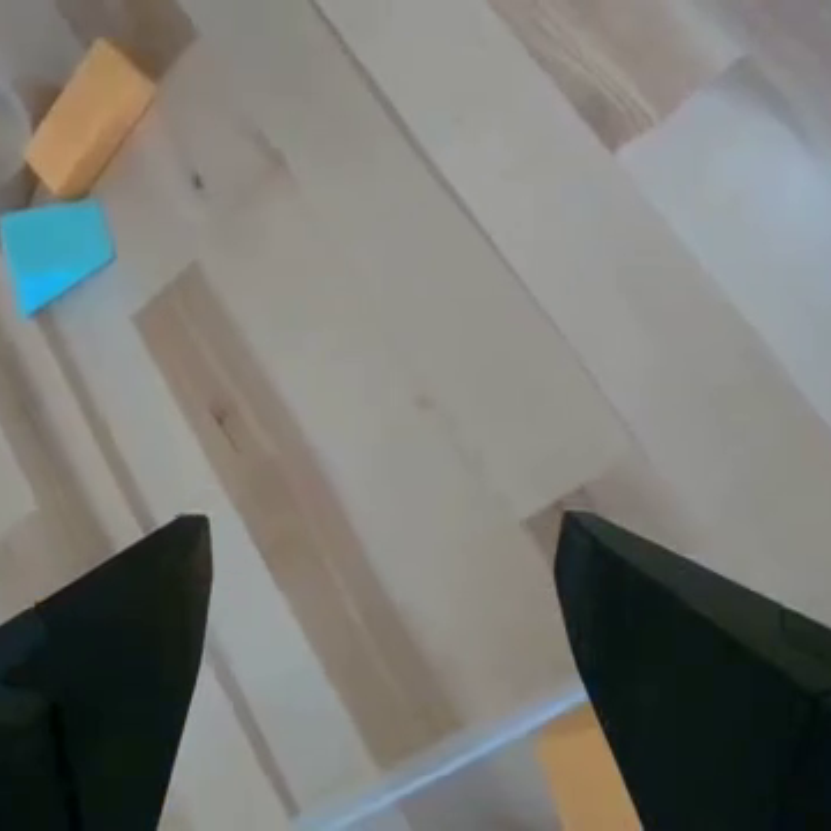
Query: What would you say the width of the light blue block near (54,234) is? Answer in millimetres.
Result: Just about 43 mm.
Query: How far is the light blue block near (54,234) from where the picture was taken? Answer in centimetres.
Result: Around 31.0 cm.
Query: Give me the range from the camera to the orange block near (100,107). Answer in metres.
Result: Around 0.302 m.
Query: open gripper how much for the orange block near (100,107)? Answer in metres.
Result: Roughly 0.033 m.
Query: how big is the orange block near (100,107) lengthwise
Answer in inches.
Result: Maybe 2.4 in.
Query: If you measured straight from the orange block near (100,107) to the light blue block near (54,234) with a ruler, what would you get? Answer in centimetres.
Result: About 5.5 cm apart.
